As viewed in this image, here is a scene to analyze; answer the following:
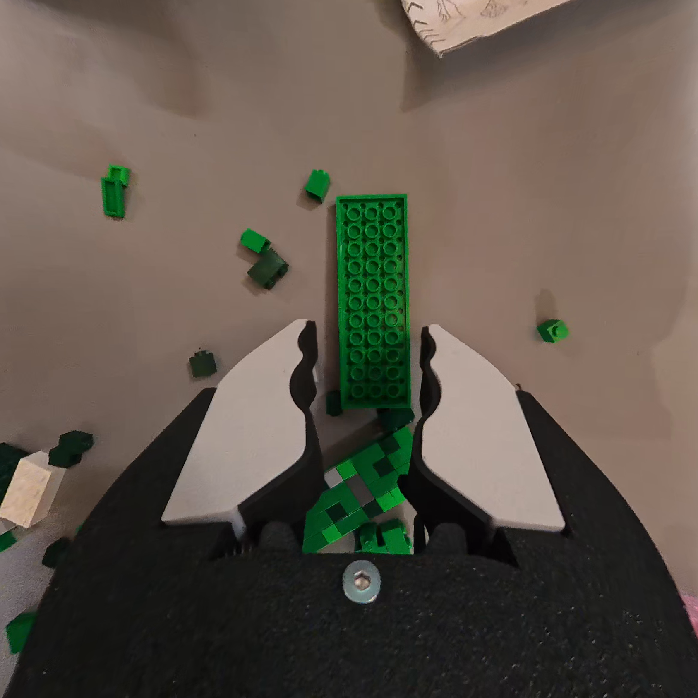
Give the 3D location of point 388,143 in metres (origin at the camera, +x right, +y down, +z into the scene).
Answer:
(0.020, -0.095, 0.154)

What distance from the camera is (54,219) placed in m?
0.17

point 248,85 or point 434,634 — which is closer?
point 434,634

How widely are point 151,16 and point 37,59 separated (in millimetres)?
56

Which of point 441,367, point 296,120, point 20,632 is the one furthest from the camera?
point 20,632

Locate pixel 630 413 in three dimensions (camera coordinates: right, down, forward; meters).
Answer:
(0.140, 0.032, 0.156)

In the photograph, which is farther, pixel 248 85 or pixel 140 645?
pixel 248 85

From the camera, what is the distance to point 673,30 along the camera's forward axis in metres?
0.14

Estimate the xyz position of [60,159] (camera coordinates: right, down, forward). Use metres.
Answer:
(-0.134, -0.089, 0.165)

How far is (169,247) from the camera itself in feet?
0.54

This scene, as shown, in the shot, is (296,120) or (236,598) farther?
(296,120)

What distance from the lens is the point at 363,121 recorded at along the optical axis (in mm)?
154

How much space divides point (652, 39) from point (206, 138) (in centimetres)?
20.5

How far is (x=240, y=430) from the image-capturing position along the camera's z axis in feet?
0.26

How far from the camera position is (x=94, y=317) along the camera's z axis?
6.74 inches

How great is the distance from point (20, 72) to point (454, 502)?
0.826 ft

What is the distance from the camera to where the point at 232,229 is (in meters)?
0.16

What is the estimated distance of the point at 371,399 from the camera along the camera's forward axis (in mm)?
154

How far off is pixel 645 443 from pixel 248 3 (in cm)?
27.8

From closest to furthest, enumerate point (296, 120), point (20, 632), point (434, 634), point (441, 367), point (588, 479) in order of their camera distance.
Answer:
1. point (434, 634)
2. point (588, 479)
3. point (441, 367)
4. point (296, 120)
5. point (20, 632)

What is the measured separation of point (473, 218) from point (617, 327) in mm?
87

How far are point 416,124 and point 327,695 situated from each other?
18.7 centimetres

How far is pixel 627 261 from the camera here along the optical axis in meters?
0.15
